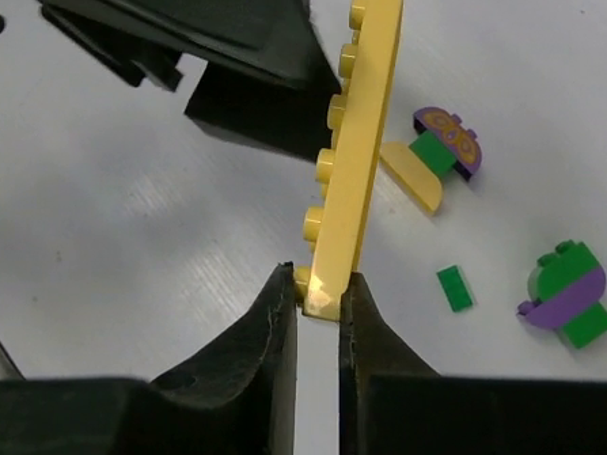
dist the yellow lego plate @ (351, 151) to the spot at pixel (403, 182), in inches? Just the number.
10.3
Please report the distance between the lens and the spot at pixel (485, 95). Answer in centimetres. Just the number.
40.7
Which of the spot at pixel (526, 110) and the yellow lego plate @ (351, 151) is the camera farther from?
spot at pixel (526, 110)
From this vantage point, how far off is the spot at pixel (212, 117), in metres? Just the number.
0.209
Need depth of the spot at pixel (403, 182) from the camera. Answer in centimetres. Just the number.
38.8
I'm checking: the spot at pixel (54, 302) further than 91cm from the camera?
nope
